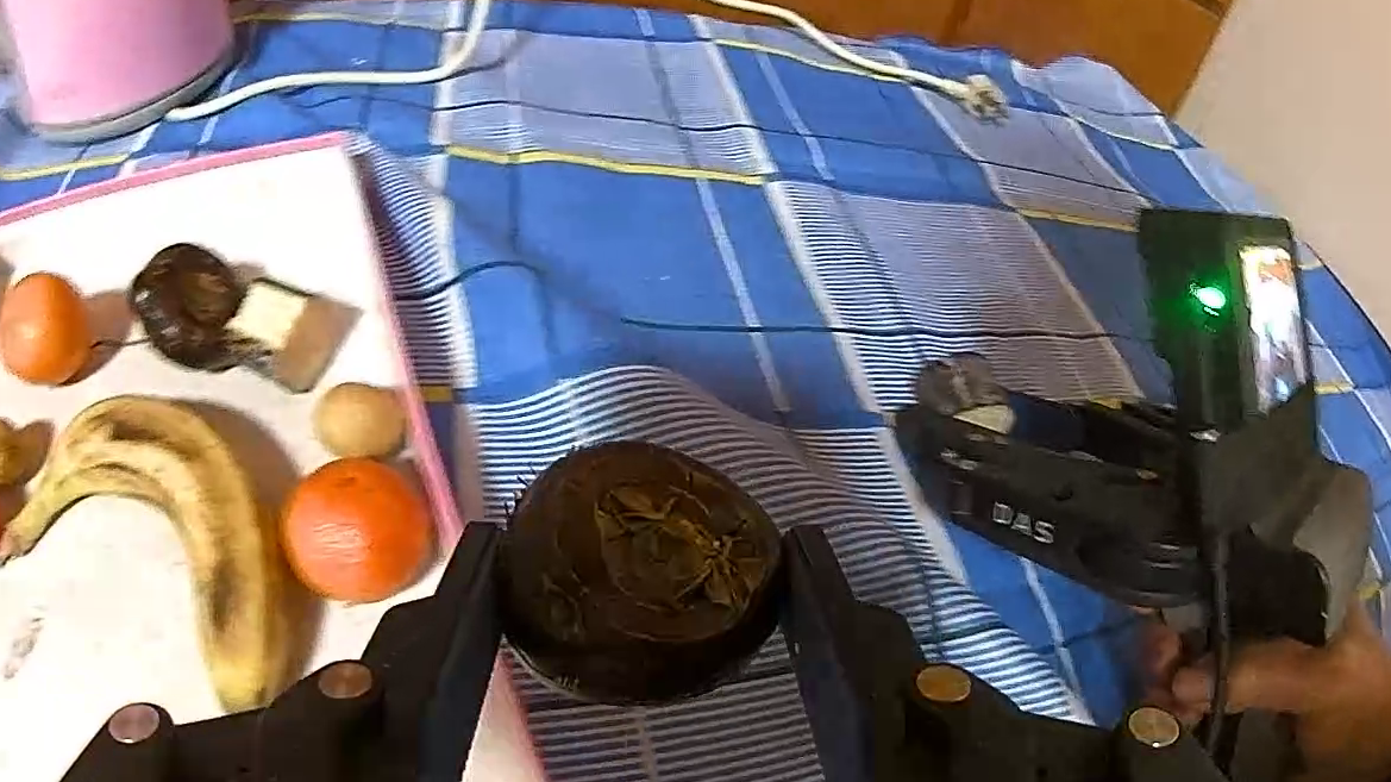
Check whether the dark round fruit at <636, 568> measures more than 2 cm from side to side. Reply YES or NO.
YES
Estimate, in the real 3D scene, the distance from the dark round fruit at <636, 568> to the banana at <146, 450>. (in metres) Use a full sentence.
The dark round fruit at <636, 568> and the banana at <146, 450> sit about 0.158 m from each other.
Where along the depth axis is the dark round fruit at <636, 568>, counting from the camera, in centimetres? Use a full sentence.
In camera coordinates, the dark round fruit at <636, 568> has a depth of 10.3 cm.
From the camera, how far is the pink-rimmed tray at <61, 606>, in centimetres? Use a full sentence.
In this image, the depth of the pink-rimmed tray at <61, 606> is roughly 15.8 cm.
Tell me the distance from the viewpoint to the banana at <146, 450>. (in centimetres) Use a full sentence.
The range from the camera to the banana at <146, 450> is 17.4 cm.
